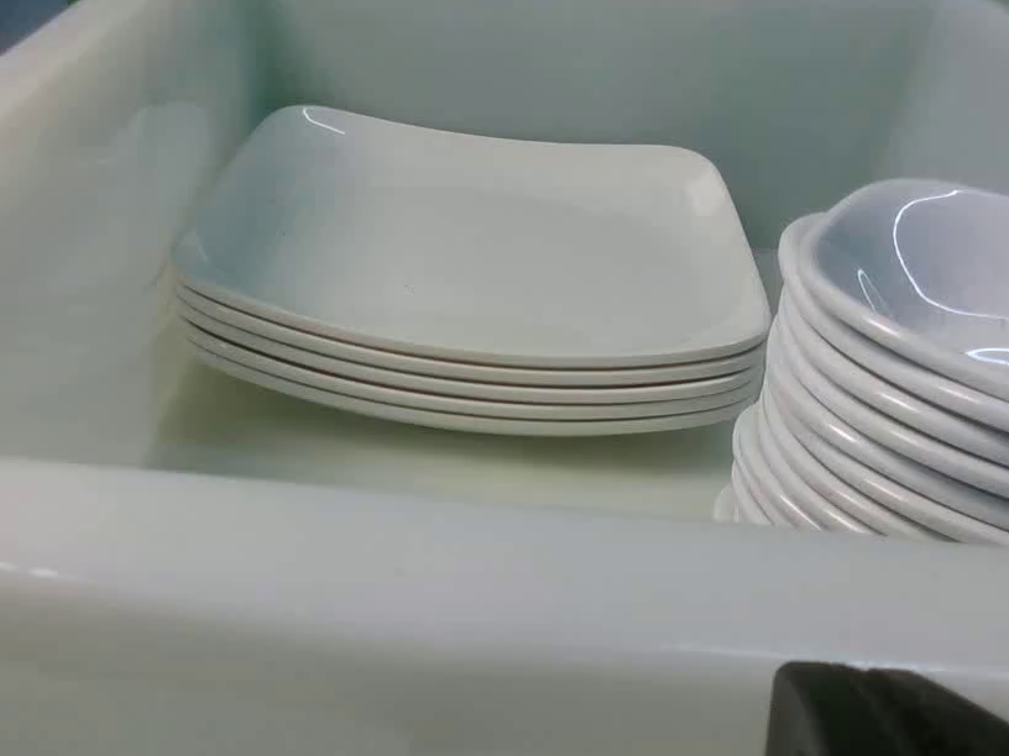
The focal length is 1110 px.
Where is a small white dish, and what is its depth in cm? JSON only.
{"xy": [414, 240], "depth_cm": 49.1}
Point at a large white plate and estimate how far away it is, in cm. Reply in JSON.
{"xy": [381, 376], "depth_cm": 39.3}
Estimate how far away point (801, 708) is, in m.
0.10
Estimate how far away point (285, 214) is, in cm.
48.2
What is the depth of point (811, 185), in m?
0.60
